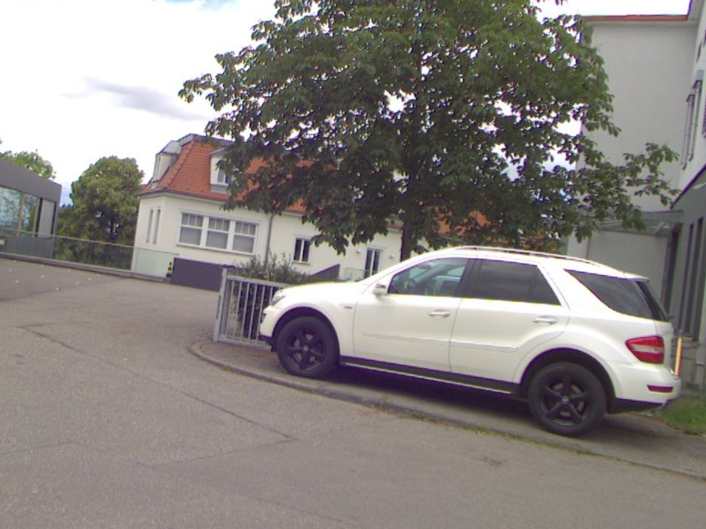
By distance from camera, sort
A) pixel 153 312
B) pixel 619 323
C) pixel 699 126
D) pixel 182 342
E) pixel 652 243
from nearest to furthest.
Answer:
pixel 619 323, pixel 182 342, pixel 153 312, pixel 699 126, pixel 652 243

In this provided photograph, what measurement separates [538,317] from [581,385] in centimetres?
90

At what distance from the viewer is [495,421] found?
29.6 ft

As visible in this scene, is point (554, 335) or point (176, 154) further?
point (176, 154)

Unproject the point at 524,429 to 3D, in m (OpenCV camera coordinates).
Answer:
(1.68, 1.62, 8.79)

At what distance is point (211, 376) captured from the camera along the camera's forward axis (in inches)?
366

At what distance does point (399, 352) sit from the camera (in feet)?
31.1

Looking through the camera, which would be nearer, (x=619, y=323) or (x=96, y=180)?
(x=619, y=323)

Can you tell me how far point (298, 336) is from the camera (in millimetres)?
10055

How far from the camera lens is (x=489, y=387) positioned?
9.07 m

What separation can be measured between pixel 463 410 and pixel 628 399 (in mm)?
1608

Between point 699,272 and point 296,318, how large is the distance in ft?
34.1

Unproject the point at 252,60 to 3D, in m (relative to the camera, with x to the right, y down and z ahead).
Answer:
(-1.53, -2.97, 12.05)

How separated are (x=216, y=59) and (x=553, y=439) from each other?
8.93m

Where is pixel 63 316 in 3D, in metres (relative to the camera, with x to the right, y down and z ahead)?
(-5.05, 0.89, 13.50)

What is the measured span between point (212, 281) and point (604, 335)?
21.1 metres

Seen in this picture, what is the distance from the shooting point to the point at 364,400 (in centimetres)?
886

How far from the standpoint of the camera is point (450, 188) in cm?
1326

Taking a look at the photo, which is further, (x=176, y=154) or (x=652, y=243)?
(x=176, y=154)

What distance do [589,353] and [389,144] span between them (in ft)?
14.2

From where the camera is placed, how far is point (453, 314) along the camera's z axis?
9266mm

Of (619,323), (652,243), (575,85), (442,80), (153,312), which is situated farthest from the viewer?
(652,243)

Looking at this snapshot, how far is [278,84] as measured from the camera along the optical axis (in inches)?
559
